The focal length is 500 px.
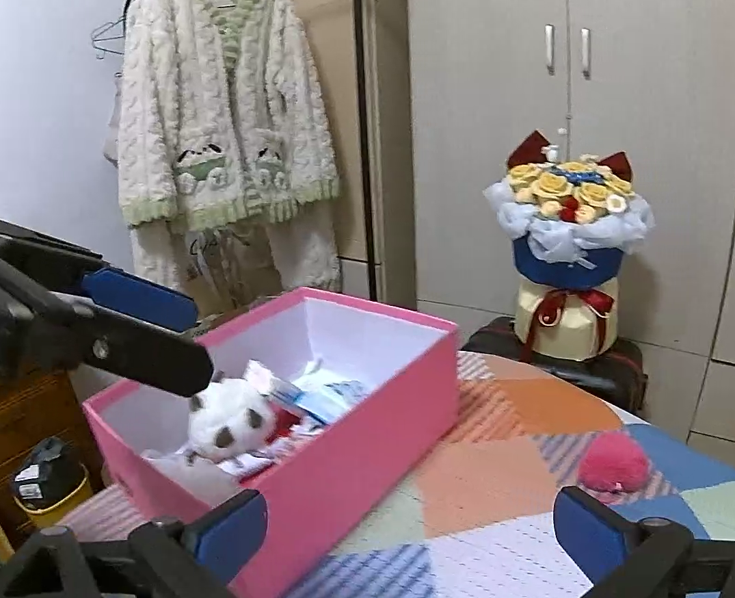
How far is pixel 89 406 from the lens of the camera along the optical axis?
0.377m

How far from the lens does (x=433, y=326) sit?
0.482 m

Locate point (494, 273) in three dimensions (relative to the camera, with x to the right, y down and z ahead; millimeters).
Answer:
(285, -62, 1125)

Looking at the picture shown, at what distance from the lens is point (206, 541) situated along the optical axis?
9.1 cm

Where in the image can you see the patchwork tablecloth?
(471, 555)

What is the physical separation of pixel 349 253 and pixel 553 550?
1.211 metres

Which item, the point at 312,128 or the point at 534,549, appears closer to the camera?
the point at 534,549

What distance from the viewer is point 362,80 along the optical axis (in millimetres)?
903

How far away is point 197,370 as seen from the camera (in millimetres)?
159

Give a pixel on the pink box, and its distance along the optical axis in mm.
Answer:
(334, 445), 341 mm

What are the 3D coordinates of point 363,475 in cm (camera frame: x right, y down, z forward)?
(-0.4, 13.7, 38.0)

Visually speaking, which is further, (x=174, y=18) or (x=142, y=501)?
(x=174, y=18)

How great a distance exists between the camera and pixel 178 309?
22.2 centimetres

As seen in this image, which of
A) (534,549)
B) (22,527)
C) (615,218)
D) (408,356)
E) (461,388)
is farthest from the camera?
(22,527)

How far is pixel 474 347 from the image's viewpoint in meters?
0.985

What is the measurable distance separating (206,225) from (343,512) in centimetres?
90.3

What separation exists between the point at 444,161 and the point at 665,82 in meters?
0.510

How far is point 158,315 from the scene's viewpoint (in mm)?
218

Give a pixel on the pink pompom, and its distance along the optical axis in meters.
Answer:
(612, 460), 0.384 meters

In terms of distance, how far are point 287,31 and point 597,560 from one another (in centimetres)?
132.8
